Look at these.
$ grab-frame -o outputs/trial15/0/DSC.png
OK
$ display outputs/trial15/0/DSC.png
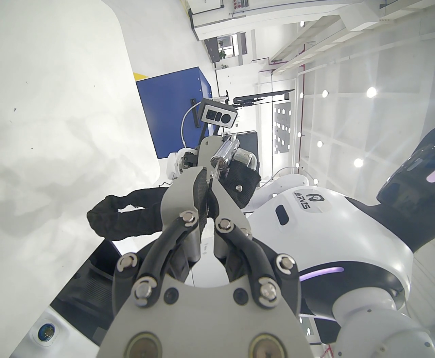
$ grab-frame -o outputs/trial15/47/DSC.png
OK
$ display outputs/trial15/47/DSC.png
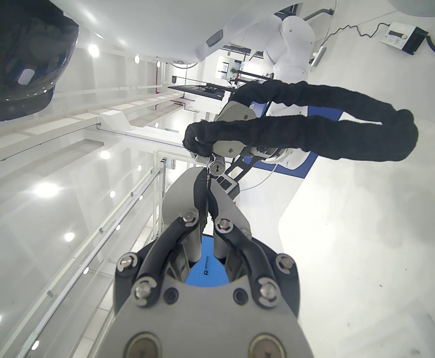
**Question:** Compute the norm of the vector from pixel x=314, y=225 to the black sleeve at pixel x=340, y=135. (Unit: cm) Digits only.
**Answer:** 51.6

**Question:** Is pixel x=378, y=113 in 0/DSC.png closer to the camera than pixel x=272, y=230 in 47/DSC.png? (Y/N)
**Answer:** N.

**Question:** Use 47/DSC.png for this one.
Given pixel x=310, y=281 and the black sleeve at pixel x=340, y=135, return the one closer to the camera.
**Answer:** black sleeve at pixel x=340, y=135

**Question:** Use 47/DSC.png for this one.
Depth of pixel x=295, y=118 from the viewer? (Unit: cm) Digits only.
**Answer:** 13.4

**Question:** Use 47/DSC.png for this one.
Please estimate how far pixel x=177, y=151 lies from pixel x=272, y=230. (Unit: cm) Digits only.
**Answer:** 452.7

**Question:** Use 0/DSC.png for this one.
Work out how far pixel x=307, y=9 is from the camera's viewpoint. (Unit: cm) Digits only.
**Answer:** 369.4

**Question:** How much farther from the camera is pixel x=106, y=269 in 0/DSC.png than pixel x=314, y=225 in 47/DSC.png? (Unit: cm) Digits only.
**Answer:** 18.6

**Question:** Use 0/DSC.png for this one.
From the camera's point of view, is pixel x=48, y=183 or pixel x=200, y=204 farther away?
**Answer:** pixel x=48, y=183

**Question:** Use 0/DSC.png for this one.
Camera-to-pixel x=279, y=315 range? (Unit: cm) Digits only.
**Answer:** 5.3

